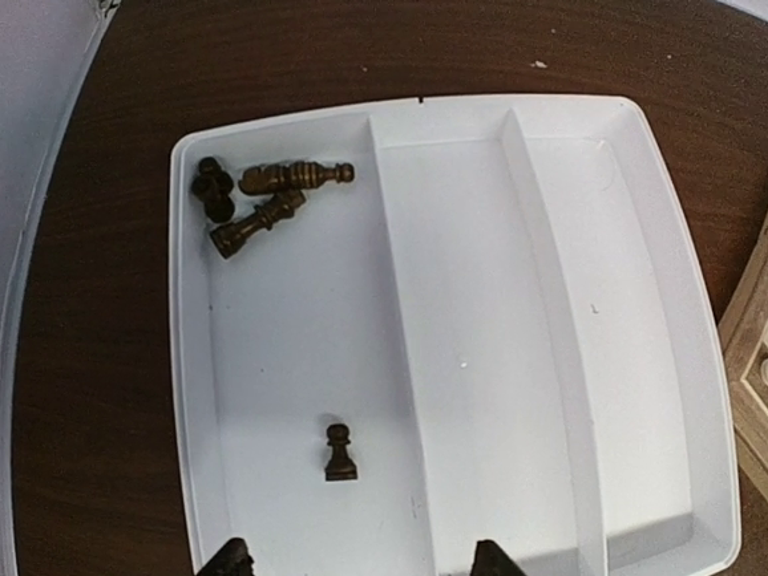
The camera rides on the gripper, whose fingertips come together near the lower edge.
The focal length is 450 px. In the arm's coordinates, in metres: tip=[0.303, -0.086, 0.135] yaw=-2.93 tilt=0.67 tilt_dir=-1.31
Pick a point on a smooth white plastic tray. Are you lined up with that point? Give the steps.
Smooth white plastic tray: at (488, 304)
Going straight down, the gripper lands at: (372, 499)
Gap right in the image ~ 0.061 m
Gap up in the image ~ 0.098 m
Image right, in the arm's axes = (cos(yaw), sin(yaw)) = (cos(-2.93), sin(-2.93)) = (-0.978, -0.210)
Image up, in the arm's axes = (-sin(yaw), cos(yaw)) = (0.210, -0.978)
Move = gap right * image right + gap up * image up = 0.061 * (-0.978, -0.210) + 0.098 * (0.210, -0.978) = (-0.039, -0.109) m
New position = tip + move = (0.303, -0.086) + (-0.039, -0.109) = (0.264, -0.195) m
Length of the move = sqrt((-0.039)**2 + (-0.109)**2) = 0.116 m
Lined up (within 0.02 m)? 0.116 >= 0.02, so no
